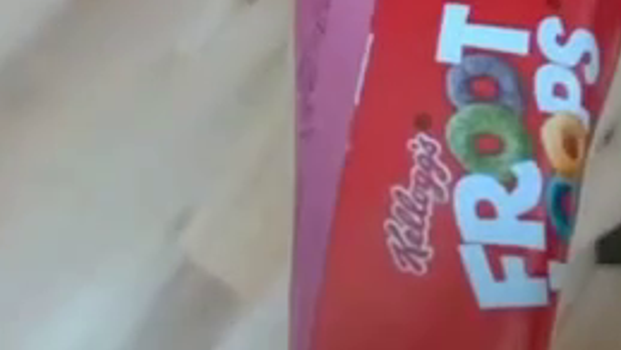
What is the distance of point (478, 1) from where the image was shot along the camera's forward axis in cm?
8.0

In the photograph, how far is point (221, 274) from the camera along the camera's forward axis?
0.295 metres

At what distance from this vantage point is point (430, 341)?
0.244 ft

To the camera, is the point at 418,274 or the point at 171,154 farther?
the point at 171,154

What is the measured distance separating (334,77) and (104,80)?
0.838 ft

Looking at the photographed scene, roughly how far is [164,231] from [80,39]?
0.290 ft

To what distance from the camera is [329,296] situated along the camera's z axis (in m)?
0.075

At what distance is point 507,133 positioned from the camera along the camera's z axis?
7.8 cm

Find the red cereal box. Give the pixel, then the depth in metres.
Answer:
(459, 183), 0.077 metres

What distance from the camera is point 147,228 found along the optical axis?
0.298 meters

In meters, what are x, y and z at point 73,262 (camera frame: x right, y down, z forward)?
(-0.088, 0.033, 0.288)

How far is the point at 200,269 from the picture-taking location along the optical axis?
295 millimetres

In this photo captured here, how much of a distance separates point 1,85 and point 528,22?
0.892ft

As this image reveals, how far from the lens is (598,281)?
31.7 cm

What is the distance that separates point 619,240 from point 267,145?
0.486 ft

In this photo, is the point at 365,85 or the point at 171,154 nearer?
the point at 365,85

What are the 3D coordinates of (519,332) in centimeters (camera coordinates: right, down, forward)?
(2.1, 1.6, 7.5)
